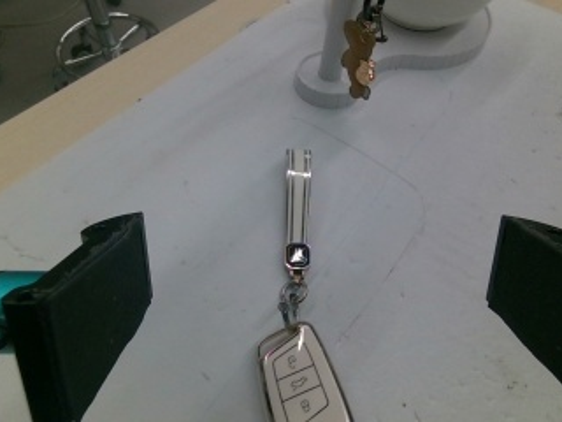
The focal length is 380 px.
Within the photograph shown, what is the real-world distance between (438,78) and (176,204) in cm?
26.4

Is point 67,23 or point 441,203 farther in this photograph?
point 67,23

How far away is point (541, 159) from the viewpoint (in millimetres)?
306

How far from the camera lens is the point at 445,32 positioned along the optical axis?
0.37 metres

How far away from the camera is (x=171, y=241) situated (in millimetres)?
251

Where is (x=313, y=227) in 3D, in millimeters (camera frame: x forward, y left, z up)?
(262, -22, -11)

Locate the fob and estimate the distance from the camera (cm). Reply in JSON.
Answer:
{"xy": [304, 384], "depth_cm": 19.5}

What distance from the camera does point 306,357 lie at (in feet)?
0.66

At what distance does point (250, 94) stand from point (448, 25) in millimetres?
196

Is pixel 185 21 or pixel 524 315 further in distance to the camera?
pixel 185 21

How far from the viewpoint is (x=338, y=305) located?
0.767 ft

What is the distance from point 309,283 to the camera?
0.788 ft

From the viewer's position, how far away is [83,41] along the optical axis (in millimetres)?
1216

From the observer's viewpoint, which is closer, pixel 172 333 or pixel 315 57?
pixel 172 333

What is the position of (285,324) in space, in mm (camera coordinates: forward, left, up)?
(225, -3, -67)

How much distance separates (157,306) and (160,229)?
0.05 meters

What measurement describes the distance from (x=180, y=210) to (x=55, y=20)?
4.977 feet

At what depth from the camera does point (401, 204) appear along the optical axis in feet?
0.90
